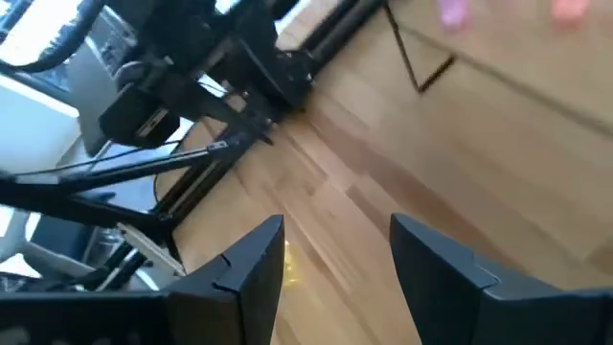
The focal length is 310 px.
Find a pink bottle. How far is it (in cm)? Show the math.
Position in the image: (456, 14)
Opposite edges: (441, 14), (468, 14)
Size in pixels = 468 − 441 = 27 px
True size ≈ 2.6 cm
Depth = focal length × true size ÷ size in pixels = 310 × 2.6 ÷ 27 = 29.9 cm
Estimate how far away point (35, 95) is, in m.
2.619
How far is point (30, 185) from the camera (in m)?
0.423
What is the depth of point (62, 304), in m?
0.034
